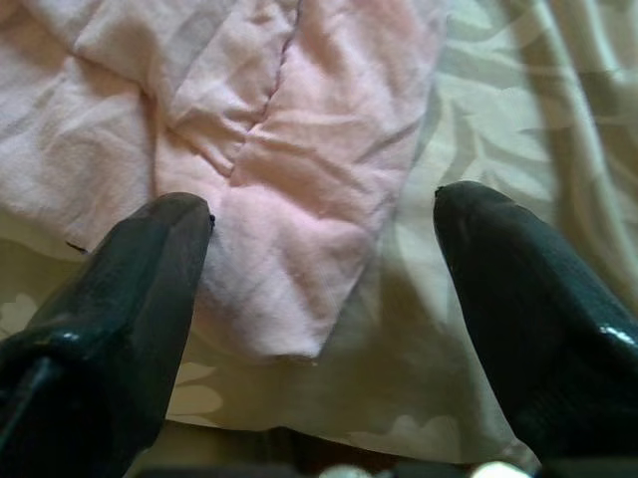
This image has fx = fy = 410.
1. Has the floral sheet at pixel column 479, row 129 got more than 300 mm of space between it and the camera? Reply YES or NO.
NO
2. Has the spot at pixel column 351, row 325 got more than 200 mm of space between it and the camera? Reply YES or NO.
NO
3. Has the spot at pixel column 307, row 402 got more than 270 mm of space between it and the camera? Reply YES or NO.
NO
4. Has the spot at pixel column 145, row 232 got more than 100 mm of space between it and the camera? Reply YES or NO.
NO
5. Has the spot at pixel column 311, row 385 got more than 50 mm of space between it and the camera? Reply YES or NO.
YES
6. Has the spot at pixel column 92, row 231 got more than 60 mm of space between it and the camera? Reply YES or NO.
YES
